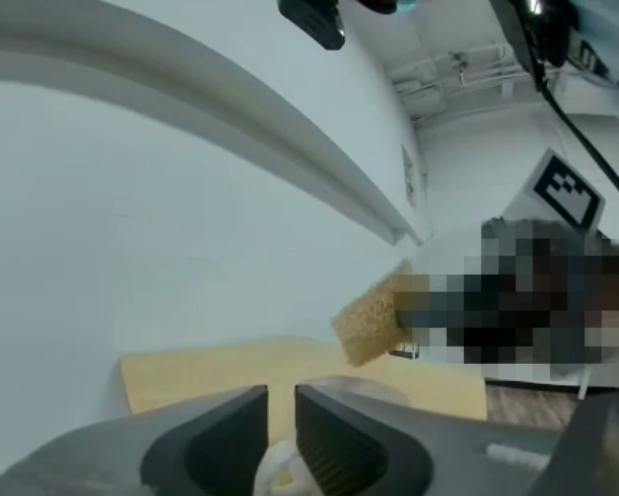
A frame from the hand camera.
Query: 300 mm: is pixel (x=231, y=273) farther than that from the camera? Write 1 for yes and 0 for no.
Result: 1
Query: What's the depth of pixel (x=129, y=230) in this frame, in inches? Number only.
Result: 15.1
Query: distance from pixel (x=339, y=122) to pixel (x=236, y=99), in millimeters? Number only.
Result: 452
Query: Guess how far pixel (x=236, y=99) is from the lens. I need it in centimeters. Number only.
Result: 58.5
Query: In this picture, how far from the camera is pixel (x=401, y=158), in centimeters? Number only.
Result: 171.7
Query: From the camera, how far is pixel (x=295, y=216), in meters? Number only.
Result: 0.852
